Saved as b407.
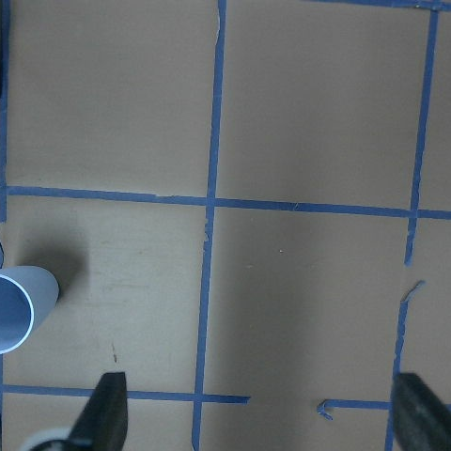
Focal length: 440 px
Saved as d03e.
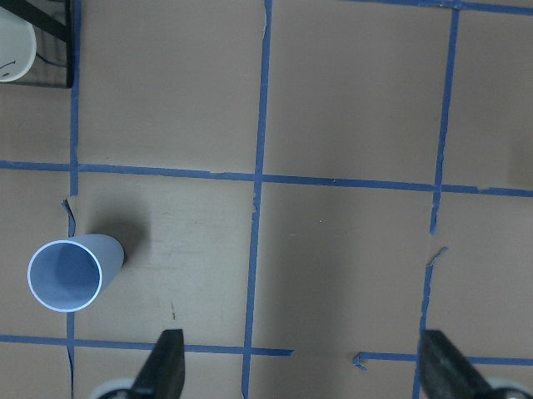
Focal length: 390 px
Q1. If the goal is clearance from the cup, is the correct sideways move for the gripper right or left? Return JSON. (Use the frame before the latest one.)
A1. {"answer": "right"}

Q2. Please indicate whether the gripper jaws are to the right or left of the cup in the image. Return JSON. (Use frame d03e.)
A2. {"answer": "right"}

